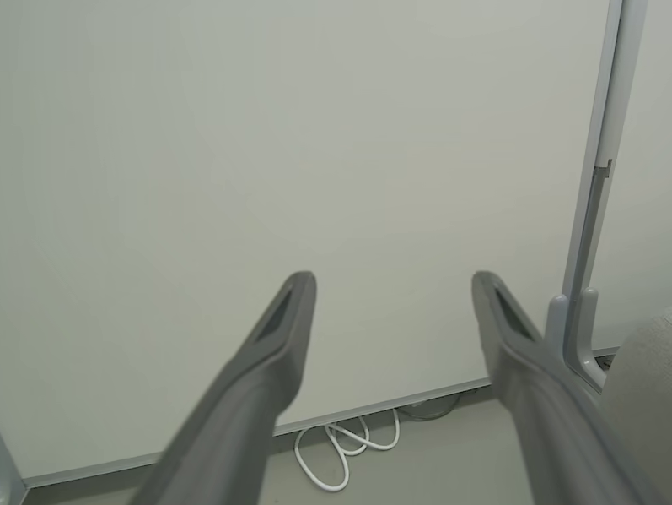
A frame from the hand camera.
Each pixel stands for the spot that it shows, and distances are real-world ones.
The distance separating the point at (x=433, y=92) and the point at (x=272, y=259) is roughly 0.333 m.
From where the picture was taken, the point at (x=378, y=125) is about 0.579 m away.
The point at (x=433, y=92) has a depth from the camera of 0.575 m.
